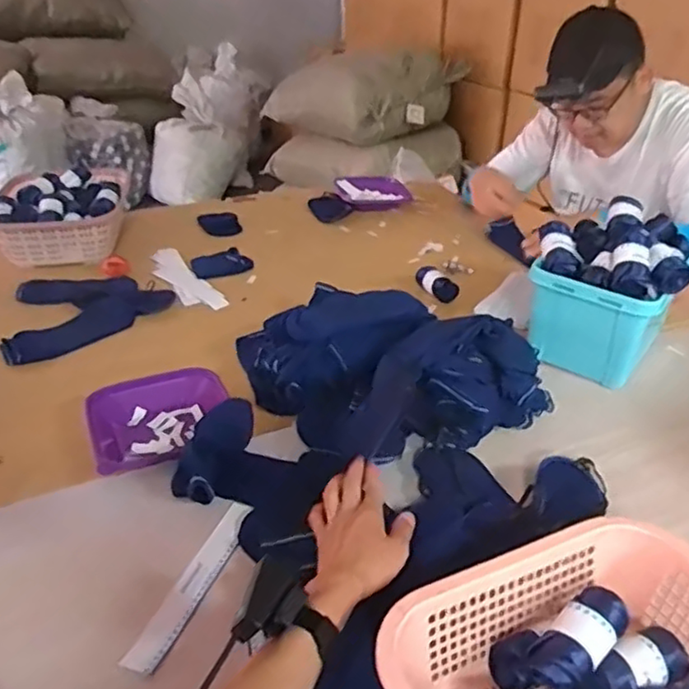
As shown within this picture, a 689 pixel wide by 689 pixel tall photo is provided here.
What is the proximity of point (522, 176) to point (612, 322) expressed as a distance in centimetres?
88.0

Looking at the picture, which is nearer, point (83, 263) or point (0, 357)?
point (0, 357)

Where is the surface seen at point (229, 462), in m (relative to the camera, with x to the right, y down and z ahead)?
(-0.140, 0.143, 0.801)

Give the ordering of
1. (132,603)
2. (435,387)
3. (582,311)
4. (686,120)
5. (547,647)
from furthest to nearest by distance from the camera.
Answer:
(686,120) > (582,311) > (435,387) > (132,603) > (547,647)

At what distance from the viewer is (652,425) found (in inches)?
36.75

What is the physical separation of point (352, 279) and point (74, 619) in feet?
2.79

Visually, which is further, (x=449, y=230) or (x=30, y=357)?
(x=449, y=230)

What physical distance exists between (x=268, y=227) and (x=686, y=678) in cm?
126.6

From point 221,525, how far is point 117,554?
0.11m

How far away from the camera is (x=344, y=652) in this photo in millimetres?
564

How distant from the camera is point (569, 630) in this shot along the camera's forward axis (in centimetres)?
54.1

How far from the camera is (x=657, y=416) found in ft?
3.13

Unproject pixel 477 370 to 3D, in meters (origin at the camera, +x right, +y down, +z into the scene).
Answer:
(0.171, 0.034, 0.847)

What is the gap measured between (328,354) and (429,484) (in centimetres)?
23.1

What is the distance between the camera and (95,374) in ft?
3.45

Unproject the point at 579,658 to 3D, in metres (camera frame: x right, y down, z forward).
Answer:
(0.186, 0.248, 0.525)

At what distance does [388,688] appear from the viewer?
1.551 feet

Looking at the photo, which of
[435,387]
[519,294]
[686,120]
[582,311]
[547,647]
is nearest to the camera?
[547,647]

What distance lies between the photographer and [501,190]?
5.228ft

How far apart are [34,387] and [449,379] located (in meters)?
0.65

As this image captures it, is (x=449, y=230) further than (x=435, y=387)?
Yes

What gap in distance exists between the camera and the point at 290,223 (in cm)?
159.8

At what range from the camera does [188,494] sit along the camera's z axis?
75.5cm
